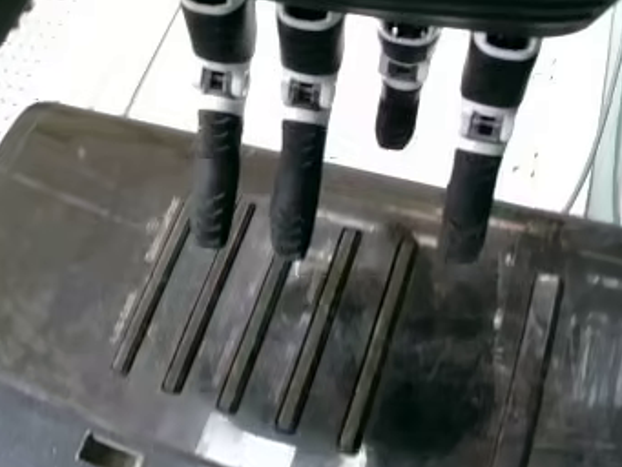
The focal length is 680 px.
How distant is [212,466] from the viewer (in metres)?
0.181

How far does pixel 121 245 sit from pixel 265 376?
0.198 feet

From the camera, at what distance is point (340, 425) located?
177mm

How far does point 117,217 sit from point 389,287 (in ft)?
0.283

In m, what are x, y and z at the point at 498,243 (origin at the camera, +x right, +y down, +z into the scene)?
(0.054, 0.003, 0.191)

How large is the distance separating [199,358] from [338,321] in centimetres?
4.0

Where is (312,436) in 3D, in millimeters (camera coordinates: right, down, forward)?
(0, 54, 177)

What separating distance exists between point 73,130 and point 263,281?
87mm

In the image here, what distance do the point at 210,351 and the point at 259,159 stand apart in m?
0.063

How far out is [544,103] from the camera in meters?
0.682

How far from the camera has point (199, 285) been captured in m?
0.197

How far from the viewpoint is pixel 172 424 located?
18.2 centimetres

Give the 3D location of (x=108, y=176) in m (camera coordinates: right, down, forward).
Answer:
(-0.065, -0.018, 0.215)

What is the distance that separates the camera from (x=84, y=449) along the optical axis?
8.02 inches

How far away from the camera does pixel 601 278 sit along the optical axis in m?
0.182

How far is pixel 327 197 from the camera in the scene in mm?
205

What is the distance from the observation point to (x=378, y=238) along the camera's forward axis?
0.197 meters

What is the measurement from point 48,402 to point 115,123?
93 millimetres
